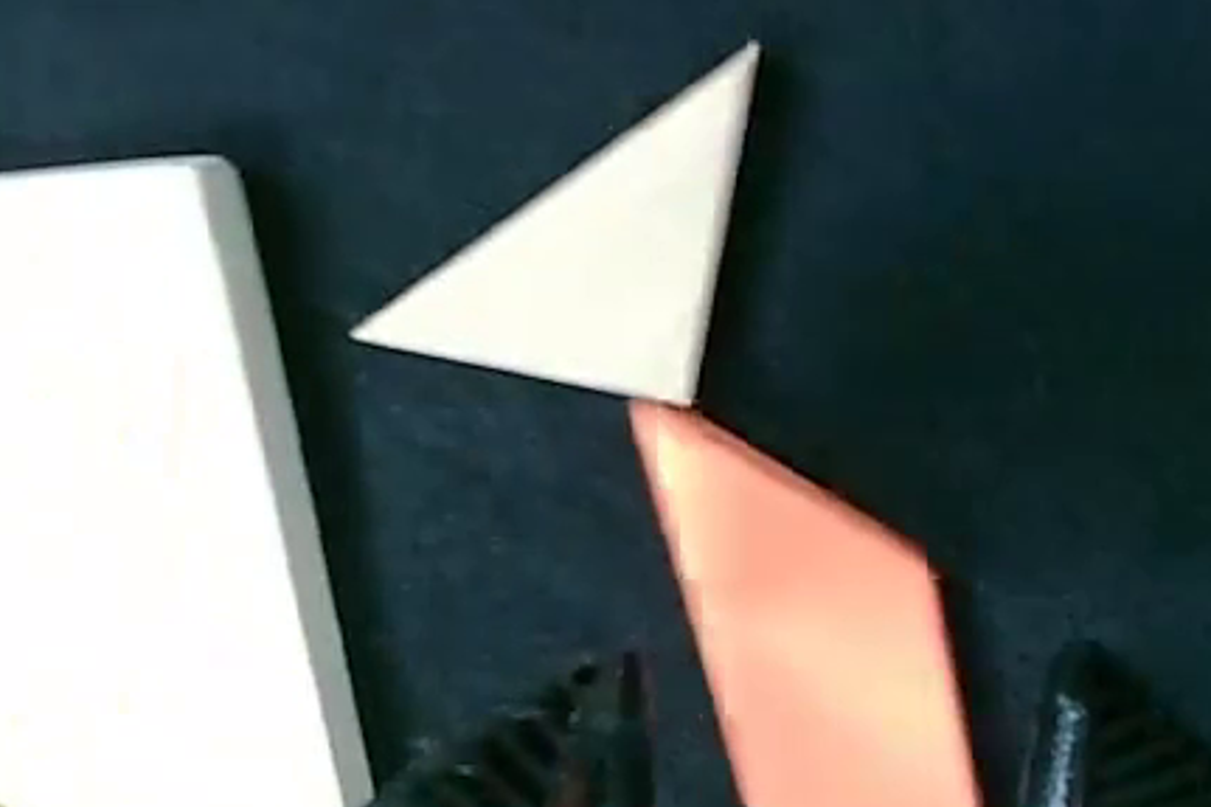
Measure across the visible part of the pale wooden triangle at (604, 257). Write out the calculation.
Physical span ≈ 2.4 cm
Opposite edges: (552, 186), (696, 384)
Span in the image = √((696 − 552)² + (384 − 186)²) = 245 px
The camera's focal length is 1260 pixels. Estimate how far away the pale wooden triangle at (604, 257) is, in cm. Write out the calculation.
Distance from the camera = focal length × physical span / span in the image = 1260 × 2.4 / 245 = 12.3 cm
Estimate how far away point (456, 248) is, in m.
0.13
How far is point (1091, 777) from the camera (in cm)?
10.9
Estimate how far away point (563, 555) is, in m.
0.14
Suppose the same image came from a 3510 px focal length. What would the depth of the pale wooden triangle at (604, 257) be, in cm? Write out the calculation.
Distance from the camera = focal length × physical span / span in the image = 3510 × 2.4 / 245 = 34.4 cm
